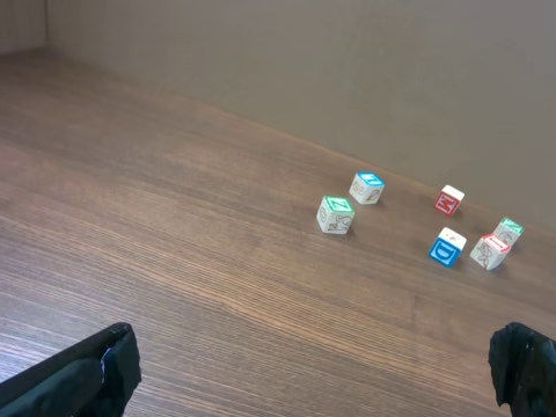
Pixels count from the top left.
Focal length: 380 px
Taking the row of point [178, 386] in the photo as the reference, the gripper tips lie above it.
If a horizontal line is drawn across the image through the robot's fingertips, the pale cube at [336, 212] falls above it.
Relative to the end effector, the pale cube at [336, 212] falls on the right.
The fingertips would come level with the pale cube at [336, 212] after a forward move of 30 centimeters.
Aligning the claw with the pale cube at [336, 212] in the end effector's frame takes 1 centimeter to the right and 11 centimeters down.
